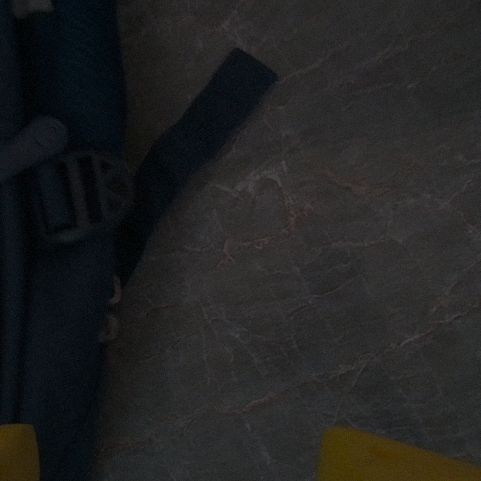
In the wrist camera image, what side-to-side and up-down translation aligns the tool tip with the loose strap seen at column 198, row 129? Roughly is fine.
0 in right and 1 in up to line up with the loose strap seen at column 198, row 129.
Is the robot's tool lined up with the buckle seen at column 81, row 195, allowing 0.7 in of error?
no
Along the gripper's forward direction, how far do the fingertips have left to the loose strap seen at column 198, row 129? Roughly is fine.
Close to 6 in.
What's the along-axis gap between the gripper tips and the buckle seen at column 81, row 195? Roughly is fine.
4 in from the fingertips.
